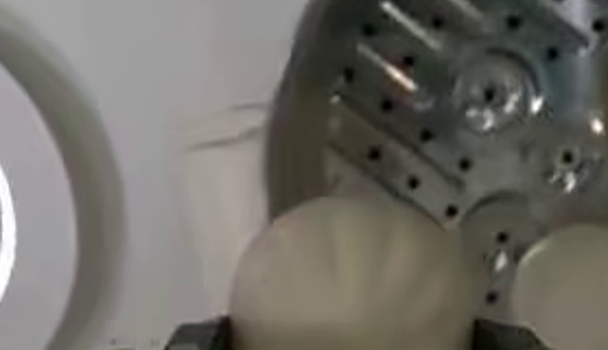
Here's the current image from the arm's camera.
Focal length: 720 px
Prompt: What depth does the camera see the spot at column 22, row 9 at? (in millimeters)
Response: ~496 millimeters

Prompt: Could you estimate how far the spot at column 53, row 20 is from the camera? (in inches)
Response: ~19.6 inches

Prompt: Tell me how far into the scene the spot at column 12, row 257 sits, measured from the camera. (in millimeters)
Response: ~526 millimeters

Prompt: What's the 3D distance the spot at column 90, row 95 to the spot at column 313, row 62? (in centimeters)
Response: ~22.0 centimeters

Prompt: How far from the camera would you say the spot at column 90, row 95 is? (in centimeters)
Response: ~50.7 centimeters

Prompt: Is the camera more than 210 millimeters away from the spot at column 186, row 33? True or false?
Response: True

